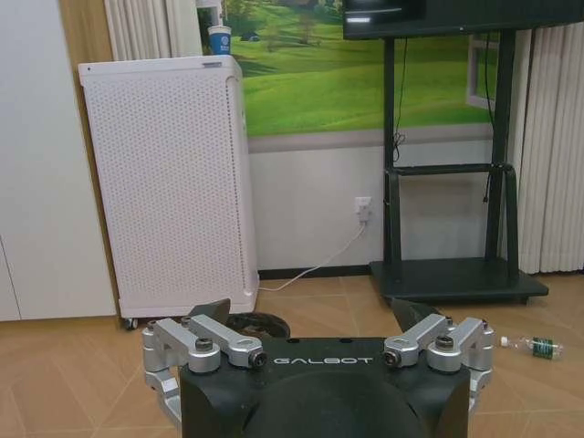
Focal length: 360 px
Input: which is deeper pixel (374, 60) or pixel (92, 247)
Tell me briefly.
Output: Pixel (374, 60) is further.
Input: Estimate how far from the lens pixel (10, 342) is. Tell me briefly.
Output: Its depth is about 1.46 metres.
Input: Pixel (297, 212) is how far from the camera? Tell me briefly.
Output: Estimated at 1.88 metres.
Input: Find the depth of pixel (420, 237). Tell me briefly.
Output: Pixel (420, 237) sits about 1.91 metres away.
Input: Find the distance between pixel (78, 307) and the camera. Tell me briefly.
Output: Roughly 1.48 metres from the viewpoint.
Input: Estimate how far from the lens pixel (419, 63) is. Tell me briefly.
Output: Roughly 1.69 metres.
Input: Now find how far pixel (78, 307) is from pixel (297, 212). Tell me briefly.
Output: Roughly 1.08 metres in a straight line.
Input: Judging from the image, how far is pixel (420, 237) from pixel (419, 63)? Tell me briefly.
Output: It comes to 0.87 metres.
